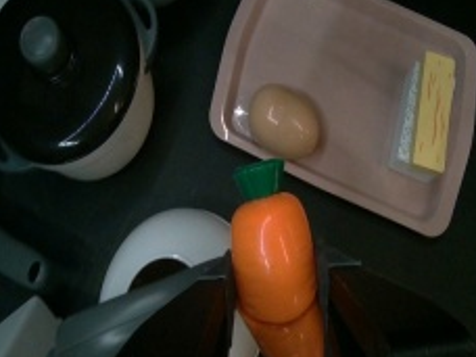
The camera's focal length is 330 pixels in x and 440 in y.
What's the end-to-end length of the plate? In real life, the plate is about 23.3 cm long.
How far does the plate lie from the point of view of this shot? The camera's distance to the plate comes out to 31.0 cm.
